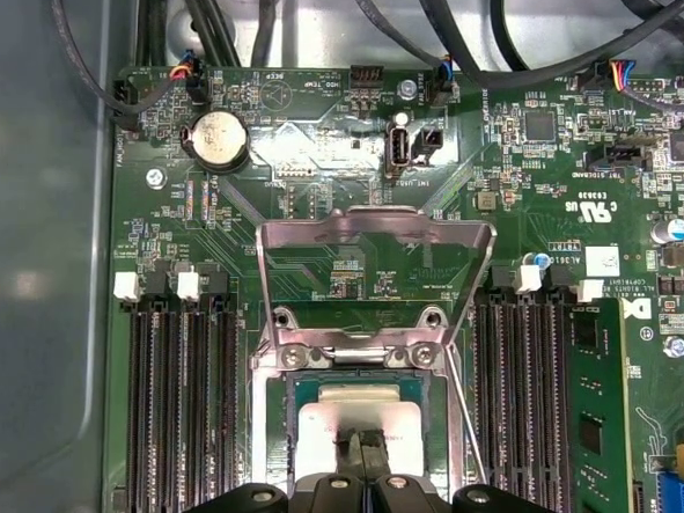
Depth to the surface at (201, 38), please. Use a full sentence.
The surface at (201, 38) appears at a camera distance of 18.6 centimeters.

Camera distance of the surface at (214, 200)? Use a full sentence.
The surface at (214, 200) lies at roughly 17.0 centimeters from the camera.

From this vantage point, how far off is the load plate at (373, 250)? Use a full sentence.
The photo places the load plate at (373, 250) at a depth of 17.1 centimeters.

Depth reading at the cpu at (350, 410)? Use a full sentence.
The cpu at (350, 410) lies at roughly 15.8 centimeters from the camera.

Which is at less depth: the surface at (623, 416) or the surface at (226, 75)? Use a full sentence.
From the camera's viewpoint, the closer of the surface at (623, 416) and the surface at (226, 75) is the surface at (623, 416).

